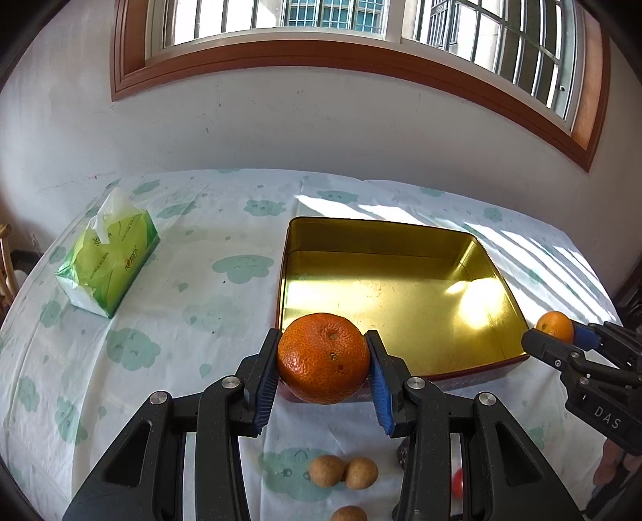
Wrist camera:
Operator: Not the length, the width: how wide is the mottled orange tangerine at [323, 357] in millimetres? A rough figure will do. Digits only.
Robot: 38
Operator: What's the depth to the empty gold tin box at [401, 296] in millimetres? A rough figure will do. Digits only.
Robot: 258
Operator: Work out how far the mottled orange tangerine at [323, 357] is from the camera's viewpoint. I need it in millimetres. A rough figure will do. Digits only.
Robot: 91
